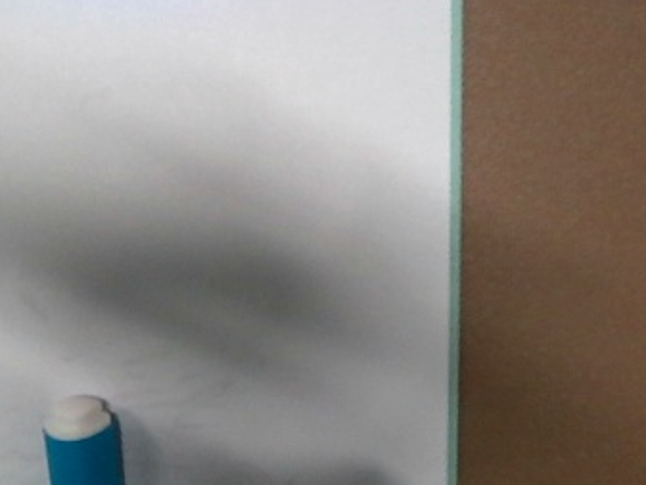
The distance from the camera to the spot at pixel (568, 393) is 185 millimeters.
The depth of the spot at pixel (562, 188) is 179 millimeters.
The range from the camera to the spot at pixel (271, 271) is 171 millimeters.
